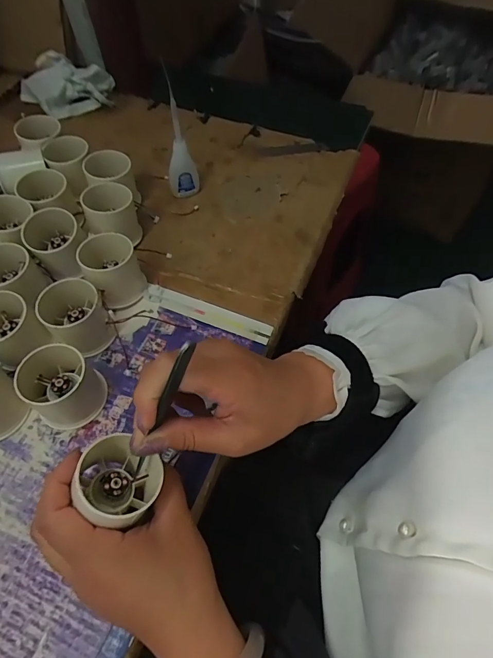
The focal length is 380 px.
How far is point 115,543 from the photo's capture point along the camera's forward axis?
0.213m

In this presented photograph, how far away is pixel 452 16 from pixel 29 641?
181.0 centimetres

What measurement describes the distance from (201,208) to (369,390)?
0.288 meters

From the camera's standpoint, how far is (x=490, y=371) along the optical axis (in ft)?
0.715

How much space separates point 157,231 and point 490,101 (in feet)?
3.534

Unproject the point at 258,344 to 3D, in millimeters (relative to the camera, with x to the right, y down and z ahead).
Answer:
(11, 14, 352)

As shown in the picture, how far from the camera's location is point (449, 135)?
935 mm

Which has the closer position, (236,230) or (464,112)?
(236,230)

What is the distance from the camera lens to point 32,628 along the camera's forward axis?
9.62 inches

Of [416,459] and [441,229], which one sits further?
[441,229]

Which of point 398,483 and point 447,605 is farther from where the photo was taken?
point 398,483

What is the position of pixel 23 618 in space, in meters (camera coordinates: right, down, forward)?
(-0.147, 0.190, 0.247)

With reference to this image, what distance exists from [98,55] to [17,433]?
1.826ft

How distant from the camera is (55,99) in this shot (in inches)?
20.45

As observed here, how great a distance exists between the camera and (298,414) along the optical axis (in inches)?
10.04

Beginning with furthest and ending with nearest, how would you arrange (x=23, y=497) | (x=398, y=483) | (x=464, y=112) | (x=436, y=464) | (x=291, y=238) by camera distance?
1. (x=464, y=112)
2. (x=291, y=238)
3. (x=23, y=497)
4. (x=398, y=483)
5. (x=436, y=464)

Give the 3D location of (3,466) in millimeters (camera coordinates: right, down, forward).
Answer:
(-192, 108, 296)

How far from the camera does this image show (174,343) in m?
0.351

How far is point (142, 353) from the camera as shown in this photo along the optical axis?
0.347m

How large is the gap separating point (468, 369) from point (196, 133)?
467mm

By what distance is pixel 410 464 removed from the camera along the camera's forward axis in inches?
8.99

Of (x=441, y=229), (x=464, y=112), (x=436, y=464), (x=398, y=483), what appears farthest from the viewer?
(x=441, y=229)

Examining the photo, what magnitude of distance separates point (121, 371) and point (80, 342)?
0.148 feet
